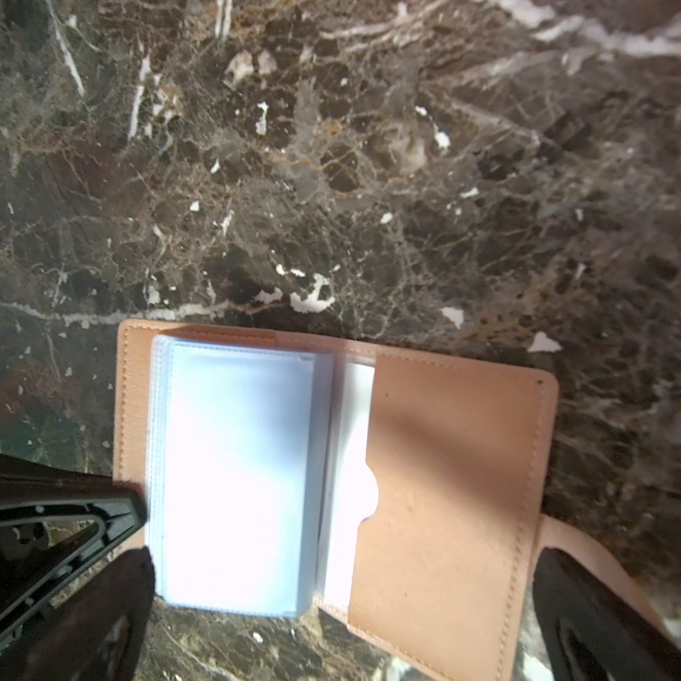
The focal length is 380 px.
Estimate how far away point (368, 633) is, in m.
0.15
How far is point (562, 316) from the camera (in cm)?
11.4
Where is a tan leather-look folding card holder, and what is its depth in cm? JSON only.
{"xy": [456, 532], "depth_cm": 12.6}
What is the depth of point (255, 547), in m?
0.14
